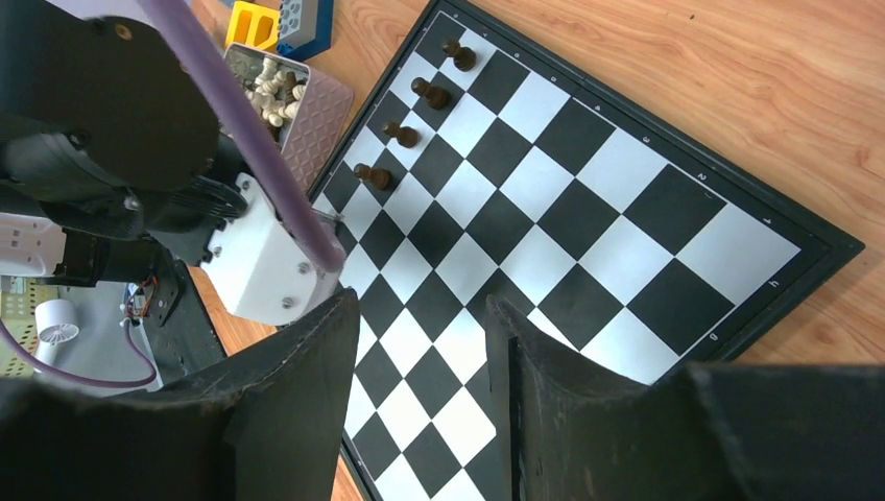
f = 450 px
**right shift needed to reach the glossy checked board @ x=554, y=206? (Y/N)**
Y

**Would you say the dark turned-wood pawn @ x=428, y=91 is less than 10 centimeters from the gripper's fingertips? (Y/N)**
N

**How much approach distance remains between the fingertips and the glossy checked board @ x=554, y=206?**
10.8 centimeters

